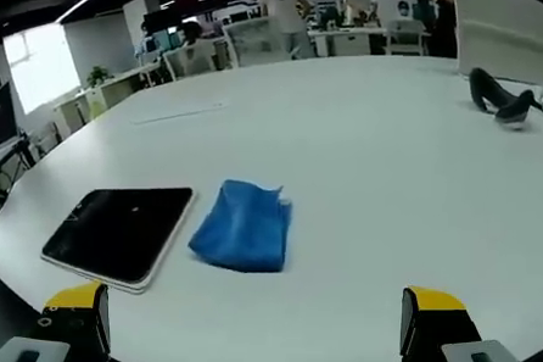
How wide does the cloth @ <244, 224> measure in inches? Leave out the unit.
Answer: 3.5
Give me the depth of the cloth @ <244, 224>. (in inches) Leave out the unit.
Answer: 10.0
